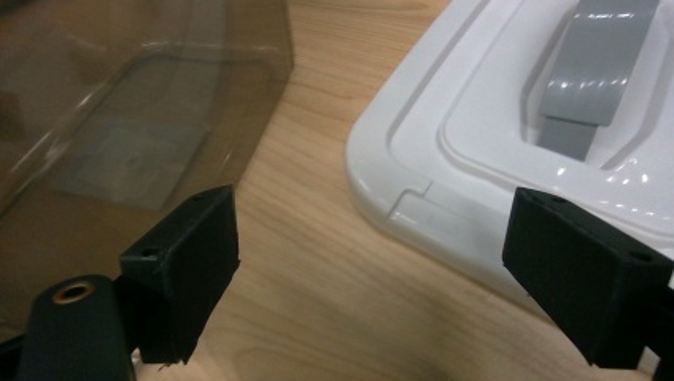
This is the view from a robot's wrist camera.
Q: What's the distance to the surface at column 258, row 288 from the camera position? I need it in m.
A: 0.136 m.
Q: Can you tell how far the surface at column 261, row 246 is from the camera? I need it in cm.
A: 14.5 cm.
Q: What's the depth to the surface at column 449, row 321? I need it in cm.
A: 12.0 cm.
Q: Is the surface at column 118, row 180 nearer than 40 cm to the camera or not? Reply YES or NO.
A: YES.
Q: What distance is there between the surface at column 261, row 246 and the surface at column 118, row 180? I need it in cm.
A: 9.0 cm.
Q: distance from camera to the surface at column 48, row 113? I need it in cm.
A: 21.3 cm.
